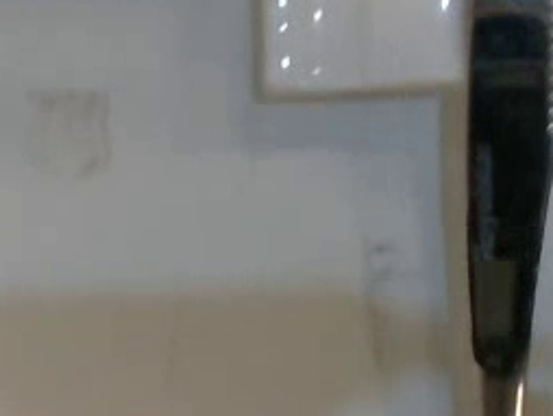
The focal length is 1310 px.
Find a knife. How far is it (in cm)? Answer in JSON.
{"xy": [512, 14], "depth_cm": 26.2}
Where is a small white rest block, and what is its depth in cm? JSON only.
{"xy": [366, 14], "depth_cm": 27.0}
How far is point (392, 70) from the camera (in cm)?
27.0
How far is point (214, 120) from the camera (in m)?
0.291
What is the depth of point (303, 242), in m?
0.289
